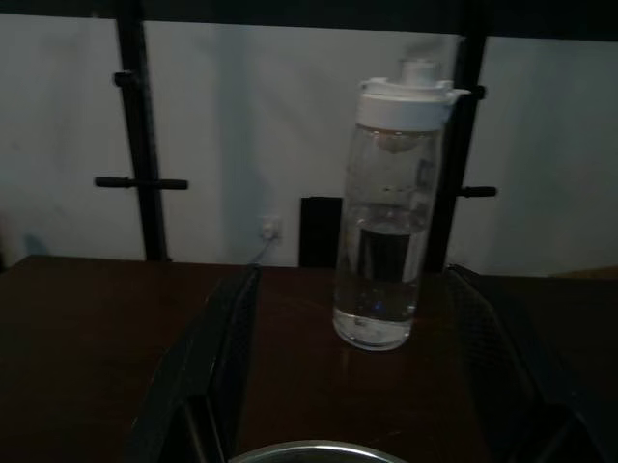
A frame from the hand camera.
which is nearer, the spot at pixel x=370, y=440 or the spot at pixel x=201, y=352
Return JSON.
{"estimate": "spot at pixel x=201, y=352"}
which is nearer, the spot at pixel x=271, y=447 or the spot at pixel x=319, y=371
Return JSON.
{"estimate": "spot at pixel x=271, y=447"}
which is nearer, the spot at pixel x=368, y=432 or the spot at pixel x=348, y=220
Return JSON.
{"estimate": "spot at pixel x=368, y=432"}
Compute the depth of the spot at pixel x=483, y=353 in camera coordinates. (in millimetres) Return JSON.
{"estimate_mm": 86}
Please compute the straight-line distance between the spot at pixel x=319, y=371 and the spot at pixel x=348, y=220. (in millimetres) Return JSON.
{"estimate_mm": 123}
